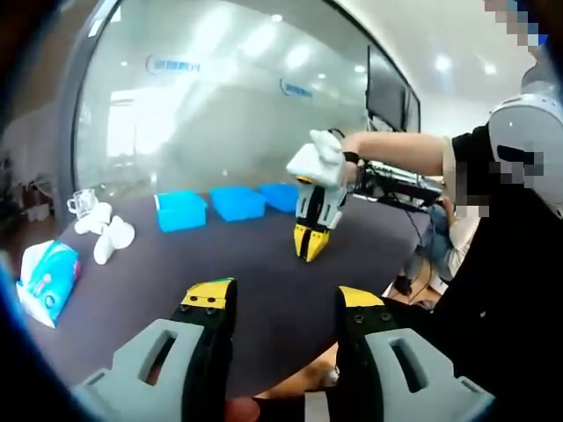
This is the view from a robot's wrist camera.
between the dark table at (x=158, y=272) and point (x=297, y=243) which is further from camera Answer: I'd go with point (x=297, y=243).
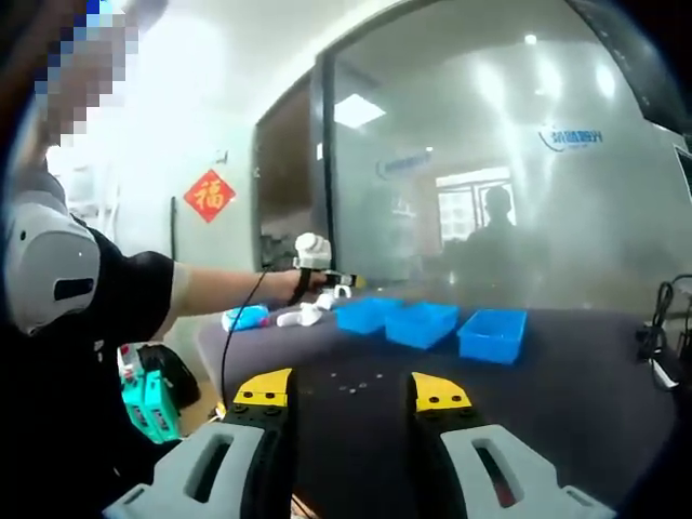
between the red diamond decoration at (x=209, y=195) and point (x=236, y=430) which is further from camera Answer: I'd go with the red diamond decoration at (x=209, y=195).
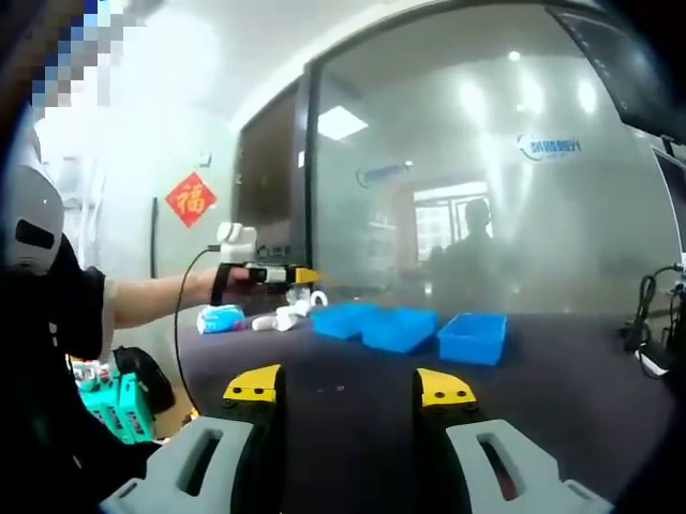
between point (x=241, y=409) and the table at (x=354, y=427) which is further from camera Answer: I'd go with the table at (x=354, y=427).
